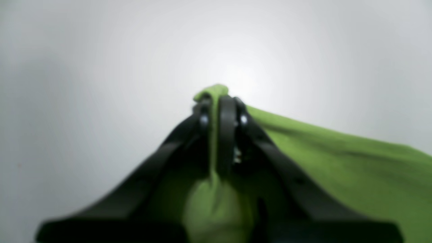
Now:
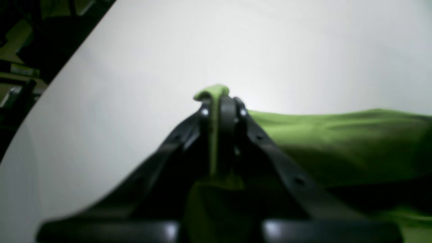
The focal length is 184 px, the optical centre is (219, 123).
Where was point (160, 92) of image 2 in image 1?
[109, 116]
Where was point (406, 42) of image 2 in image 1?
out of view
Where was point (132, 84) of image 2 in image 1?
[50, 85]
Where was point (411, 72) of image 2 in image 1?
out of view
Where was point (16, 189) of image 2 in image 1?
out of view
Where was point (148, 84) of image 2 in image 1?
[83, 91]
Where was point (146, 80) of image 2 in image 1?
[79, 79]
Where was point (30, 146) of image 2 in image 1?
out of view
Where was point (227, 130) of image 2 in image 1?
moved
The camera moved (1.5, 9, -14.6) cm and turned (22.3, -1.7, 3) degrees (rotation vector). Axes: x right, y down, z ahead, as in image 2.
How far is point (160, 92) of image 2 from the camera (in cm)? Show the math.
Match in image 1: (109, 116)
Lens distortion: small
Corrected for the turn = (109, 116) rotated by (-22.3, 1.7, -3) degrees = (111, 196)
Disparity in y = 196 − 92 = 104 px
Pixels from centre = 196 − 123 = 73 px
Depth = (focal length × move down − pixels from centre × move ahead) / disparity = (184 × 9 − 73 × (-14.6)) / 104 = (1656 − (-1065.8)) / 104 = 2721.8 / 104 = 26.2 cm
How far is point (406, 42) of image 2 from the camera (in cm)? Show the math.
Match in image 1: out of view, so can't triangulate
Depth ≈ 28.2 cm
